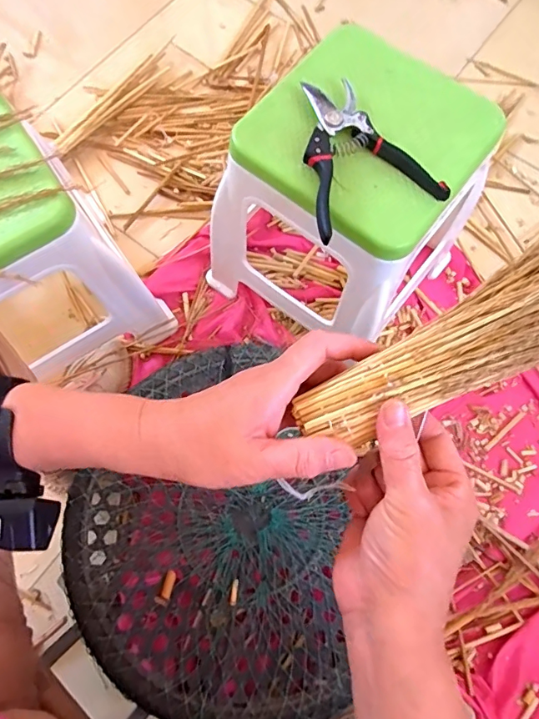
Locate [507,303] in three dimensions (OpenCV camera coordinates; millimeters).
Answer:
(120, -28, 237)

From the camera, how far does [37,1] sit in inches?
51.75

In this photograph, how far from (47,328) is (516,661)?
85.1 cm

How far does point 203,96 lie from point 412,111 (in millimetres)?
543

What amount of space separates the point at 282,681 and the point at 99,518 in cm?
23.5

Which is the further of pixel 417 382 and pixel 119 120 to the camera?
pixel 119 120

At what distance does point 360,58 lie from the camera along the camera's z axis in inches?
21.42

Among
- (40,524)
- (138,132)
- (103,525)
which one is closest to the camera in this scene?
(40,524)

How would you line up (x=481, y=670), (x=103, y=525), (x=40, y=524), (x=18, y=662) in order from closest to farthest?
(x=40, y=524), (x=18, y=662), (x=103, y=525), (x=481, y=670)

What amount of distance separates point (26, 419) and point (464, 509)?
24.7 cm

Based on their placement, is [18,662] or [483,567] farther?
[483,567]

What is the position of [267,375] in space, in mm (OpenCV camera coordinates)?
(-1, 9, 263)

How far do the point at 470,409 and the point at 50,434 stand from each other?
0.67 meters

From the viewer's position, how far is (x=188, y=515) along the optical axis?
491mm

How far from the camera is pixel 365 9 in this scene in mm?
1021

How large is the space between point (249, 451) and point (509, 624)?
622 millimetres

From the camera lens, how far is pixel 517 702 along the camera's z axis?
0.63 metres

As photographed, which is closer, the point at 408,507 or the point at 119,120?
the point at 408,507

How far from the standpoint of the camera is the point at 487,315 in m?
0.24

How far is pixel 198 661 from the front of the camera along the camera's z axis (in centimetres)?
44.2

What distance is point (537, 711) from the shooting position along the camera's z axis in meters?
0.63

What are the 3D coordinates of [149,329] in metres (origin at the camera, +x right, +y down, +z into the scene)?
(-0.190, -0.048, 0.751)

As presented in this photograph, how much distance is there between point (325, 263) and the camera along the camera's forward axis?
2.734ft
